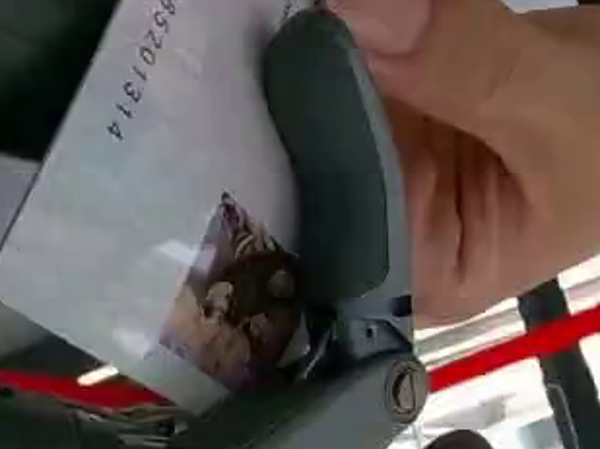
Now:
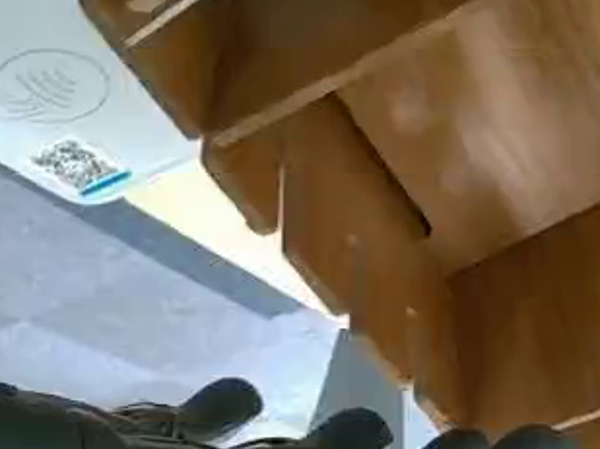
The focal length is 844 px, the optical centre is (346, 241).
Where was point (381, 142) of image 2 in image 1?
out of view
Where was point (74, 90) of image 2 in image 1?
out of view
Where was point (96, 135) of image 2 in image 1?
out of view
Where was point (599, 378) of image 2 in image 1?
out of view
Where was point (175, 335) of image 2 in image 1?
out of view
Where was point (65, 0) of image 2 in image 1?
out of view
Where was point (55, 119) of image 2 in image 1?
out of view
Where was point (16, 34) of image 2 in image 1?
out of view
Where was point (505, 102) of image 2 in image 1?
out of view
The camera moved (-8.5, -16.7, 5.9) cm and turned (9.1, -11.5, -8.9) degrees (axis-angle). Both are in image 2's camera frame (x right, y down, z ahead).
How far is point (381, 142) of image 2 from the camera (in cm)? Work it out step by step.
Same point in image 1: out of view, so can't triangulate
Depth by eye: about 21.0 cm
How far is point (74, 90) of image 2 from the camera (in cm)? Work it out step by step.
Same point in image 1: out of view, so can't triangulate
Depth by eye: about 22.6 cm
